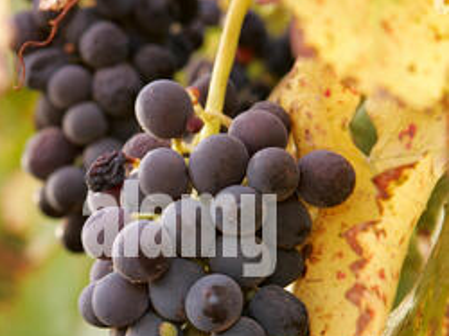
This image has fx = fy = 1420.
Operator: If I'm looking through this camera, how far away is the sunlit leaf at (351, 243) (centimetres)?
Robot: approximately 38.7 centimetres
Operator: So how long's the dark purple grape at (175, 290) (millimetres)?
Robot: approximately 17 millimetres
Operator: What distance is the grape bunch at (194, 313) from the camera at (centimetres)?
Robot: approximately 37.6 centimetres
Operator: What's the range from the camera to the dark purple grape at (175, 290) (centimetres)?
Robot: approximately 38.3 centimetres
